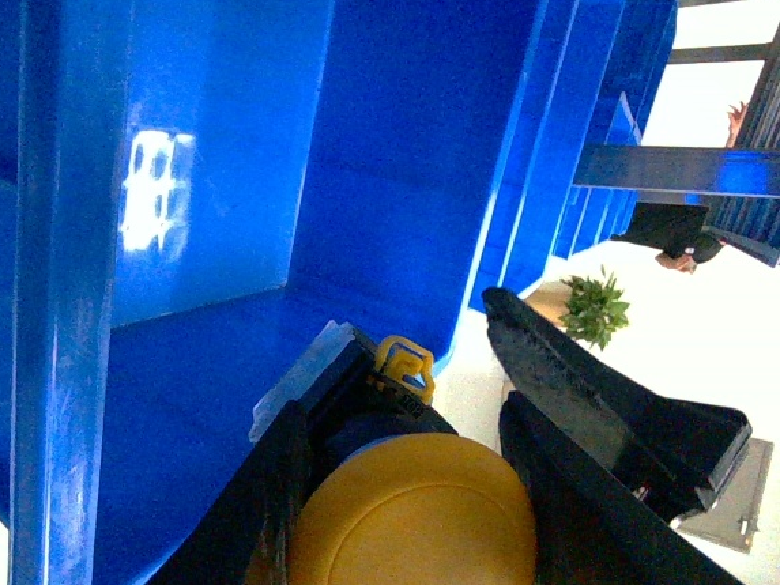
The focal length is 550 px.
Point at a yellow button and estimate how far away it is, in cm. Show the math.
Pixel: (421, 524)
Opposite edges: (297, 523), (534, 523)
Span in pixels = 534 - 297 = 237 px
Physical span ≈ 3.3 cm
Distance from the camera = focal length * physical span / span in pixels = 550 * 3.3 / 237 = 7.7 cm
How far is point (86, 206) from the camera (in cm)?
11.8
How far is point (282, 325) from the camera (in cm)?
43.0
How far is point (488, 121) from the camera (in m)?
0.397
